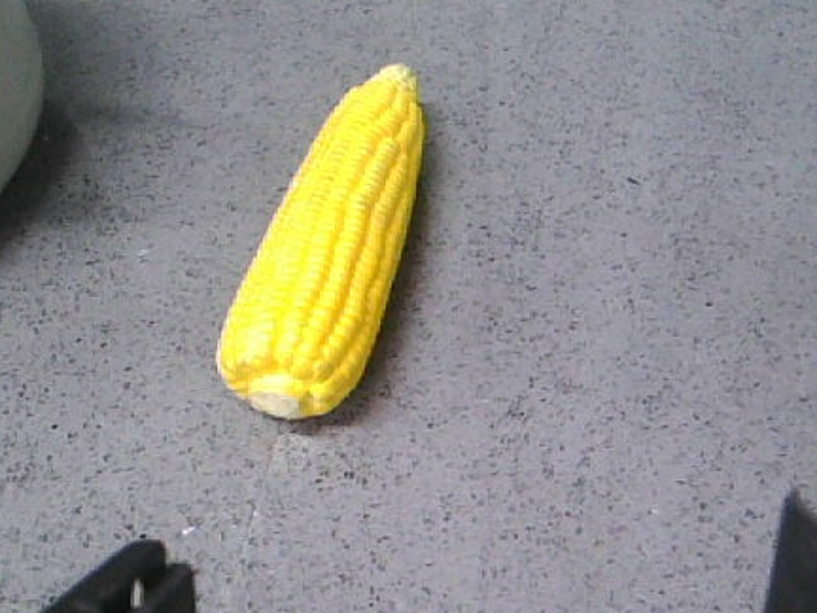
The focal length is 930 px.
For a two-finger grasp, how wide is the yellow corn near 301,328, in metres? 0.048 m
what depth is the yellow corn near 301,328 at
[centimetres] 30.8 cm
